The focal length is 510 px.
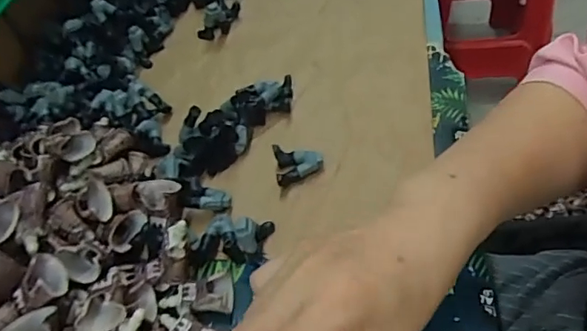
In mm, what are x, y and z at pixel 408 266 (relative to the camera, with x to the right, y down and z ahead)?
(55, 48, 241)

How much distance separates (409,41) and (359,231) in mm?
293

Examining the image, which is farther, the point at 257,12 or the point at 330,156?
the point at 257,12

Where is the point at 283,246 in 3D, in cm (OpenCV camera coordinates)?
(-0.7, 5.9, 36.8)

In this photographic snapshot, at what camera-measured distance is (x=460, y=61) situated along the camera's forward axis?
4.376ft

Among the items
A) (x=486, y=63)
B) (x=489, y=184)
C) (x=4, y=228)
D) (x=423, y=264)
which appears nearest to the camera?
(x=423, y=264)

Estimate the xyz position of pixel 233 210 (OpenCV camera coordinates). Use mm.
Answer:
(-47, 35, 393)

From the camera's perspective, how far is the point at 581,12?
5.398ft

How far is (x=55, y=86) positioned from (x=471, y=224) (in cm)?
40.3

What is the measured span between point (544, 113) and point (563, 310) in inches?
6.05

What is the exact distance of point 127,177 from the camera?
15.58 inches

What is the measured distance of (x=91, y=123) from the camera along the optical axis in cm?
43.3

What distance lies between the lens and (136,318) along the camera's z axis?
12.04 inches

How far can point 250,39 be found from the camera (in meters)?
0.544

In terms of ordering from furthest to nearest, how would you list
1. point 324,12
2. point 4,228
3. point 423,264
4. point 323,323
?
point 324,12 → point 4,228 → point 423,264 → point 323,323

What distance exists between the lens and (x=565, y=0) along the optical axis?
1.597 m

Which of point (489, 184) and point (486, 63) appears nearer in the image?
point (489, 184)

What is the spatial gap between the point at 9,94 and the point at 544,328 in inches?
19.86

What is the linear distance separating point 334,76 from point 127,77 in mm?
200

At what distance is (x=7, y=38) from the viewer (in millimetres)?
521

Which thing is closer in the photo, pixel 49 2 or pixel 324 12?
pixel 324 12

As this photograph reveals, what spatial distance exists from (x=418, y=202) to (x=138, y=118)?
0.936ft

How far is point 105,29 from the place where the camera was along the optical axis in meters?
0.530
